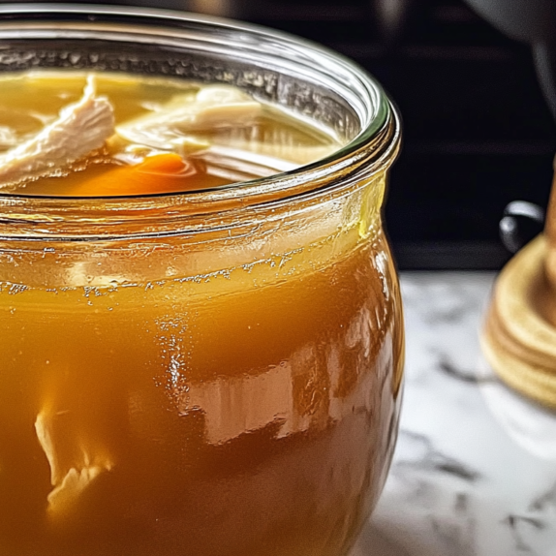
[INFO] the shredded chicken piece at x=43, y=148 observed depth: 30 centimeters
